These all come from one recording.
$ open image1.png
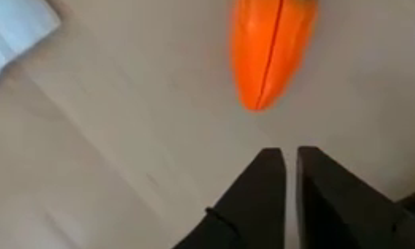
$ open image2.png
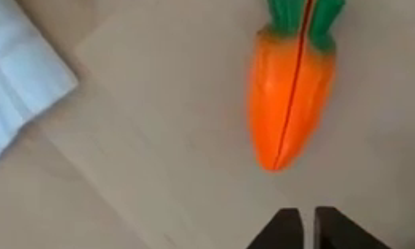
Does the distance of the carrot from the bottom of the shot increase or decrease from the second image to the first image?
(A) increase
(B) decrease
(A)
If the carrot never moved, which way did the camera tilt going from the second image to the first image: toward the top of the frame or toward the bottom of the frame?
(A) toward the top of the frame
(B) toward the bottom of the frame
(B)
